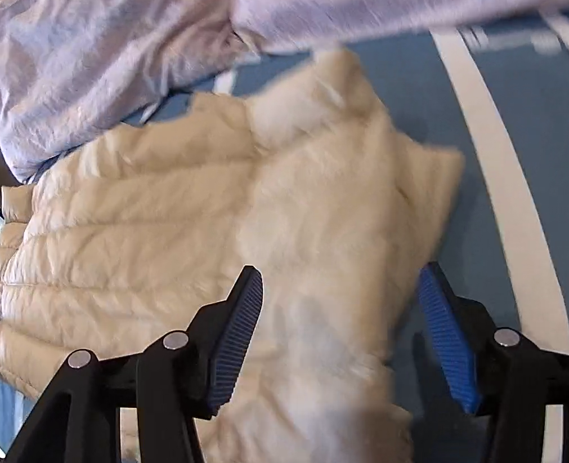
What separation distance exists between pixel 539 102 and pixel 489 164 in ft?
0.248

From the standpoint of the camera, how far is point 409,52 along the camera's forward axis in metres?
0.285

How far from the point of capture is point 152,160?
0.272 m

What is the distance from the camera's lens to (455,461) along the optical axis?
0.125m

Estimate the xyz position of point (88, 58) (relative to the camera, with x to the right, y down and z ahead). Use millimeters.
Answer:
(-302, -236, 406)

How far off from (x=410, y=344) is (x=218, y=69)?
1.239 feet

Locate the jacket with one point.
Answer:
(229, 212)

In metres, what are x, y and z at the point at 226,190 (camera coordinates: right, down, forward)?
(-0.041, -0.028, 0.241)

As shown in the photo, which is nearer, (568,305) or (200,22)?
(568,305)

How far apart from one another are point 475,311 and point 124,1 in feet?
1.561

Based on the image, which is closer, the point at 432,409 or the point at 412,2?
the point at 432,409

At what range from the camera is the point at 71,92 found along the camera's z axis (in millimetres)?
453

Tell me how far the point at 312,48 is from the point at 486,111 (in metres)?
0.213

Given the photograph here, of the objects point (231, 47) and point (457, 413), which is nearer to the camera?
point (457, 413)

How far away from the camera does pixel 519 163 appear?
0.189 m

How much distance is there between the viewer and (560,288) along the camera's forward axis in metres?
0.146

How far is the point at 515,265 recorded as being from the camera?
0.545 ft

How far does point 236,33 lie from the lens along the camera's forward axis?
1.246 ft
